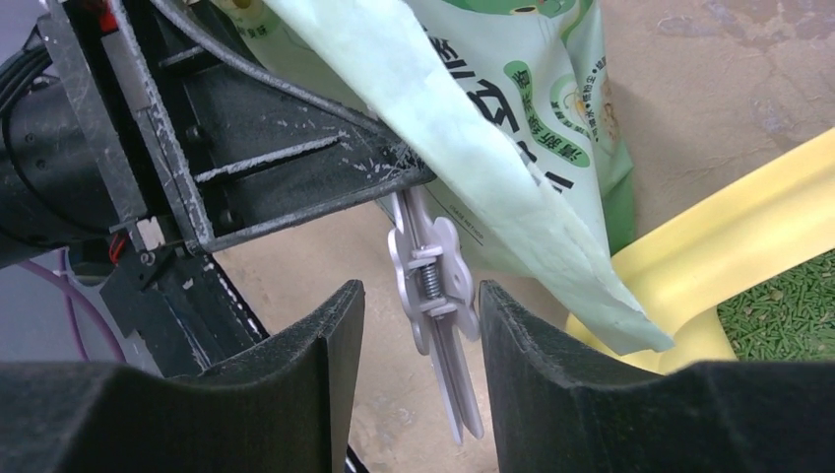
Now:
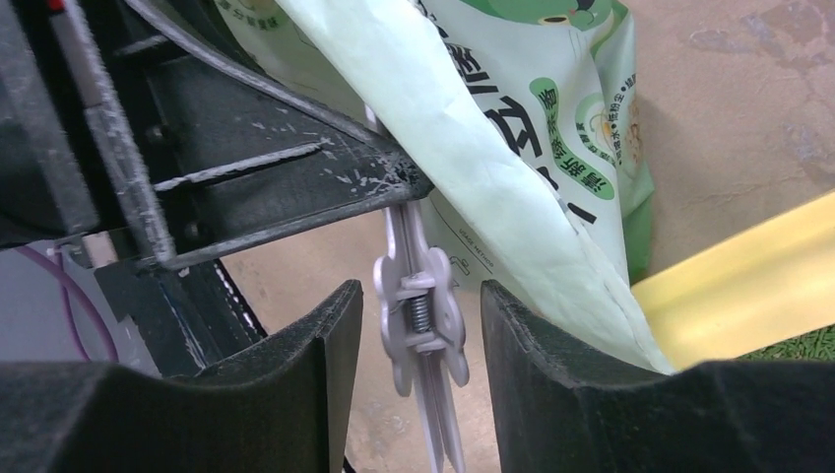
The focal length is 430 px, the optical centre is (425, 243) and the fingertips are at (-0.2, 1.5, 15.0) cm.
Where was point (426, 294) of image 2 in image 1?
[435, 262]
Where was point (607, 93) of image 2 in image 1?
[579, 75]
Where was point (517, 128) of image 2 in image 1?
[494, 107]
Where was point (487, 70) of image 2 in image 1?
[464, 57]
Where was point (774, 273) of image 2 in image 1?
[742, 227]
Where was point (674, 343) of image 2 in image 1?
[654, 303]
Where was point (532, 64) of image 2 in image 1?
[505, 49]
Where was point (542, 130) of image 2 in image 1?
[518, 108]
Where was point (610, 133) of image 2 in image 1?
[585, 111]
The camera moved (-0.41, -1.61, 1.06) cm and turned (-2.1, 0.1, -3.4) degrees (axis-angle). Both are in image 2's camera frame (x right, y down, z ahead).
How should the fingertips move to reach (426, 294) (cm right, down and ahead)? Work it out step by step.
Same point in image 1: (435, 262)
Lens distortion: small
With the camera's turn undone = (435, 262) rotated by (2.1, -0.1, 3.4) degrees = (434, 247)
Parallax in y = 247 - 294 = -47 px
Pixels from centre = 247 - 243 = 4 px
Depth = (focal length * move down - pixels from centre * move ahead) / parallax = (430 * (-1.61) - 4 * 1.06) / (-47) = (-692.3 - 4.24) / (-47) = -696.54 / (-47) = 14.8 cm
Right of the camera = (x - centre x) * depth / focal length = (426 - 425) * 14.8 / 430 = 0.0 cm
Down from the camera = (y - centre y) * depth / focal length = (294 - 243) * 14.8 / 430 = 1.8 cm
Offset = (right, down, depth) - fingertips = (0.0, 1.8, 14.8) - (-0.2, 1.5, 15.0) = (0.2, 0.3, -0.2) cm
Between the fingers? yes
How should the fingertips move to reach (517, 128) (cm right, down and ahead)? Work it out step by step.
Same point in image 1: (494, 107)
Lens distortion: small
With the camera's turn undone = (494, 107) rotated by (2.1, -0.1, 3.4) degrees = (503, 94)
Parallax in y = 94 - 128 = -34 px
Pixels from centre = 94 - 243 = -149 px
Depth = (focal length * move down - pixels from centre * move ahead) / parallax = (430 * (-1.61) - (-149) * 1.06) / (-34) = (-692.3 - (-157.94)) / (-34) = -534.36 / (-34) = 15.7 cm
Right of the camera = (x - centre x) * depth / focal length = (517 - 425) * 15.7 / 430 = 3.4 cm
Down from the camera = (y - centre y) * depth / focal length = (128 - 243) * 15.7 / 430 = -4.2 cm
Offset = (right, down, depth) - fingertips = (3.4, -4.2, 15.7) - (-0.2, 1.5, 15.0) = (3.6, -5.7, 0.7) cm
Between the fingers? no
